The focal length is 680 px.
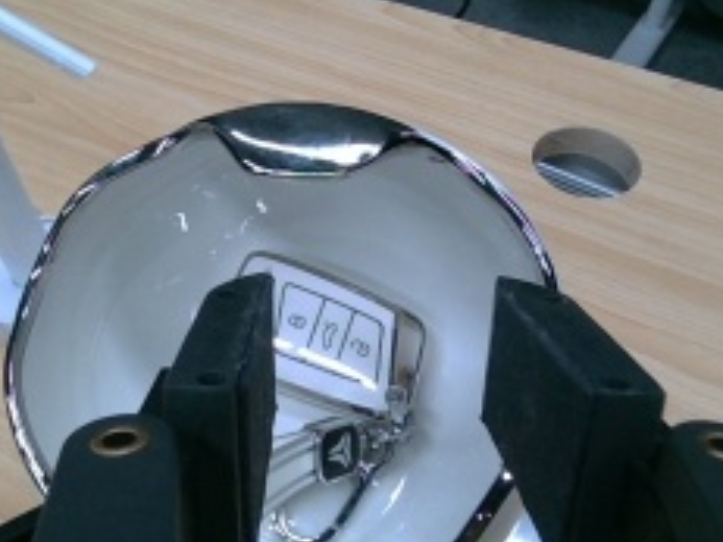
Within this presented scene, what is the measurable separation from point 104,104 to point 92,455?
33.2cm

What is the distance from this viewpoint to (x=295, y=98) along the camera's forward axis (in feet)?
1.19

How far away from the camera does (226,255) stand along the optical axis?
0.720ft

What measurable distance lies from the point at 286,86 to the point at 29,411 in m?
0.26

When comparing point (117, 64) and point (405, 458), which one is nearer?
point (405, 458)

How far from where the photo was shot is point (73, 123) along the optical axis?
0.35 meters

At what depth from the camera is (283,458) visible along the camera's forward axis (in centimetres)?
18.4

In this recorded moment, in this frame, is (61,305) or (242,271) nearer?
(61,305)

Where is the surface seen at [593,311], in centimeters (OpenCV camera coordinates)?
(9.1, 1.6, 27.4)

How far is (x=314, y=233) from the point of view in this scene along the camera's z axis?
21.9 centimetres

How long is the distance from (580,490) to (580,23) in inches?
65.72

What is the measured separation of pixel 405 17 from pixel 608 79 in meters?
0.12

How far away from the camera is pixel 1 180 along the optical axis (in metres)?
0.23

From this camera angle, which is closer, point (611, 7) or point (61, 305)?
point (61, 305)

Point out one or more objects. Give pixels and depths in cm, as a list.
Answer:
- car key (336, 327): 21.3 cm

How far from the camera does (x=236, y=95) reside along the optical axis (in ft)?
1.19

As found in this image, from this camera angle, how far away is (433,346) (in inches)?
8.45

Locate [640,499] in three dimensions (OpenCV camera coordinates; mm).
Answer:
(30, 25, 75)
